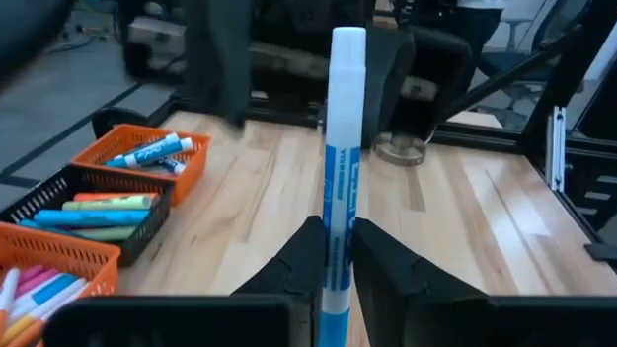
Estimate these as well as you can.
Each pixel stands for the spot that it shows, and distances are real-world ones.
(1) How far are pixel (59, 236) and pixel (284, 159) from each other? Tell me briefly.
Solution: Pixel (59, 236) and pixel (284, 159) are 0.33 meters apart.
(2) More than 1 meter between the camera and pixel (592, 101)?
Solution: Yes.
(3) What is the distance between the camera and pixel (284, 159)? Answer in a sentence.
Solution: Seen from the camera, pixel (284, 159) lies at a depth of 0.56 meters.
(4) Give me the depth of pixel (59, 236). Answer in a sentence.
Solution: From where the picture was taken, pixel (59, 236) is about 0.31 meters away.
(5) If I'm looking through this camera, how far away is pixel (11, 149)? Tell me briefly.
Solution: Pixel (11, 149) sits 1.97 meters from the camera.
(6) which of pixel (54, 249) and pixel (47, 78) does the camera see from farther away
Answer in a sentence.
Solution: Given pixel (54, 249) and pixel (47, 78), the farther one from the lens is pixel (47, 78).
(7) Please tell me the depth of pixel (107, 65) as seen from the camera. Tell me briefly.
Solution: Pixel (107, 65) lies at roughly 3.23 meters from the camera.
